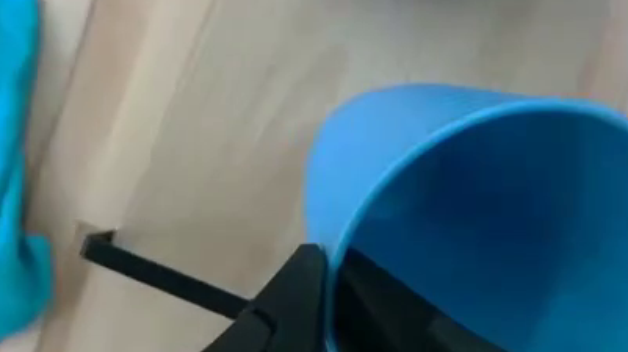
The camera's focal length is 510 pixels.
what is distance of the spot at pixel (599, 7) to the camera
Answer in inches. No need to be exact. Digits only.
12
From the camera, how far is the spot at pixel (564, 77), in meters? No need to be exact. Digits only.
0.29
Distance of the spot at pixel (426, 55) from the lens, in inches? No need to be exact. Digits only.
11
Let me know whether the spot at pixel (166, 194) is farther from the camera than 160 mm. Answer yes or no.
yes
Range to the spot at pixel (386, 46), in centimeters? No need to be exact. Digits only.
28
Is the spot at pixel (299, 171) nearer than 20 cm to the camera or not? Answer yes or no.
no
